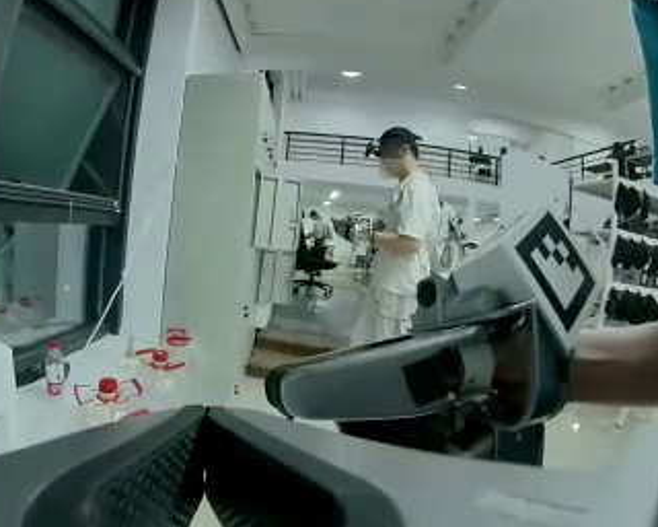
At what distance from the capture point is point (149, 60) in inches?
51.73

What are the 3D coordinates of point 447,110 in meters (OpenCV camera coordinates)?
(2.631, -3.122, 6.502)

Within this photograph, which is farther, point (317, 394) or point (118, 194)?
point (118, 194)

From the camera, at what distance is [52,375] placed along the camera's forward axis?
2.264 ft

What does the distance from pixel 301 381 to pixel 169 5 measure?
2.105m

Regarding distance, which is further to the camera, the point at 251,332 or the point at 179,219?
the point at 251,332

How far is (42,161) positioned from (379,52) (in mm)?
2932

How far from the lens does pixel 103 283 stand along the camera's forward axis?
1339 mm

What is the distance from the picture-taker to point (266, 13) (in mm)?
2204

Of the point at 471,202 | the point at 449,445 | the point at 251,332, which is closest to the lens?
the point at 449,445

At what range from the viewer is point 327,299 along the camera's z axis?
4.140 metres

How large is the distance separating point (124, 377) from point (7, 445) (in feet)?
2.790

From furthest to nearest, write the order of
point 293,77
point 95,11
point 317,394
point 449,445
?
point 293,77 > point 95,11 > point 449,445 > point 317,394

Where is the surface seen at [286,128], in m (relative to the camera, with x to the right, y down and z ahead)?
(-0.775, -2.910, 6.475)

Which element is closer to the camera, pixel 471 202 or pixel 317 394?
pixel 317 394

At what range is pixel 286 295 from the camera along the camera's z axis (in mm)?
2400

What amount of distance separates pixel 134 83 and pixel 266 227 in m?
1.082

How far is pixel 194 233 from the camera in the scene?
141.3 centimetres

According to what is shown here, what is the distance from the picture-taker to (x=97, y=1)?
99.0 centimetres

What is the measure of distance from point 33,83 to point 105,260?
947 mm

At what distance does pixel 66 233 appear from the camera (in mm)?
1205

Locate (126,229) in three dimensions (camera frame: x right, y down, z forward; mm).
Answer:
(-1015, -183, 1349)

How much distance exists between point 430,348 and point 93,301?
1752mm
